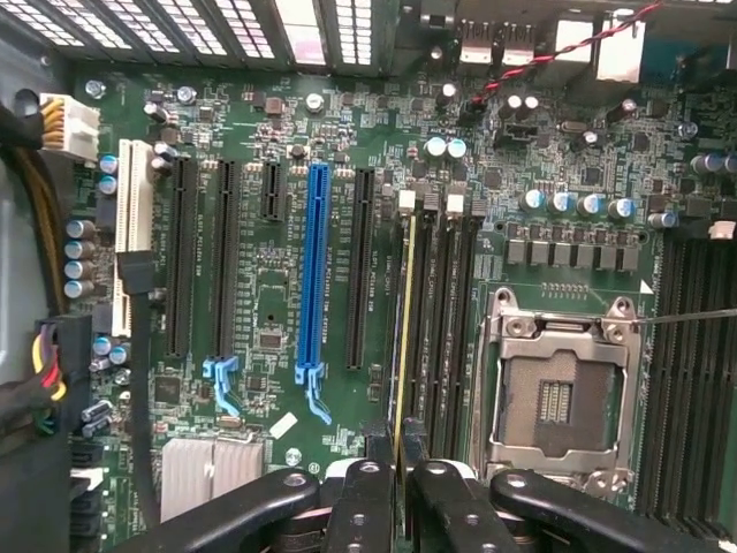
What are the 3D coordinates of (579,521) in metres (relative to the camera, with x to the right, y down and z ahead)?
(0.040, 0.045, 0.085)

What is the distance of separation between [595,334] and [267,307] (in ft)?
0.501

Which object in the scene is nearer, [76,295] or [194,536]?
[194,536]

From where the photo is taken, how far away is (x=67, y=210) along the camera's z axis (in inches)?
8.01

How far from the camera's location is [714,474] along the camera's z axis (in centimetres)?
21.2

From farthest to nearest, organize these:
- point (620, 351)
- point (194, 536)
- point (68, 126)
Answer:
point (620, 351) > point (68, 126) > point (194, 536)

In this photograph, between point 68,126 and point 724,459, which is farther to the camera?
point 724,459

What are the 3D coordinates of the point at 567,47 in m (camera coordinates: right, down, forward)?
(0.071, -0.084, 0.160)

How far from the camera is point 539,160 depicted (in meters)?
0.207

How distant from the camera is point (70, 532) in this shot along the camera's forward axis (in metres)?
0.211

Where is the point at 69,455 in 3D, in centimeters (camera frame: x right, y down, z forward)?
(-12.8, 7.4, 19.2)

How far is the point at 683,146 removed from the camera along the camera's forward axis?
207 millimetres

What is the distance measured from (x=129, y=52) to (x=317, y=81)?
82 mm

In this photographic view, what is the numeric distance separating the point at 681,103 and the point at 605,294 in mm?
94

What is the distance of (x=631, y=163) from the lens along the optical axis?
207 millimetres

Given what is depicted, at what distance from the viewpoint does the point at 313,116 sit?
20.7 centimetres

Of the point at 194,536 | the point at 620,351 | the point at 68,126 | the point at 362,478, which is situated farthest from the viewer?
the point at 620,351

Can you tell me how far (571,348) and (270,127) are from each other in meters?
0.170

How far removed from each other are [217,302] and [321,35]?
0.119 meters

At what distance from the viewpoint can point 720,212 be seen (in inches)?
8.11

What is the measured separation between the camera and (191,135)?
206 mm

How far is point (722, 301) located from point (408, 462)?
0.185 meters
